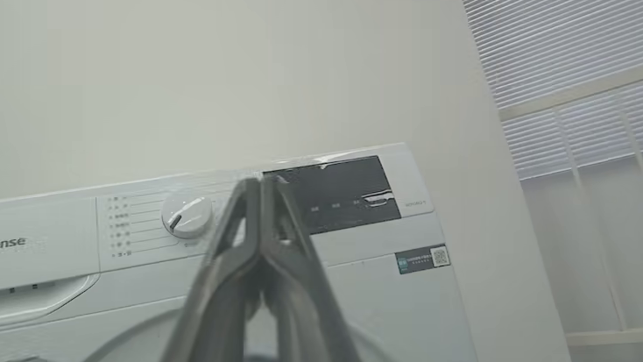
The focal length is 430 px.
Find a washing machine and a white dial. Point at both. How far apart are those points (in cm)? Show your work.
Washing machine: pixel (44, 284), depth: about 44.1 cm
White dial: pixel (187, 208), depth: about 47.7 cm
Difference in the image plane: about 16.1 cm
Depth difference = 47.7 - 44.1 = 3.6 cm
Total distance = sqrt(difference in the image plane^2 + depth difference^2) = sqrt(16.1^2 + 3.6^2) = 16.5 cm
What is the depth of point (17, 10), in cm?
111.6
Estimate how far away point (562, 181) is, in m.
1.705
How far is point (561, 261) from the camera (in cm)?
167.1
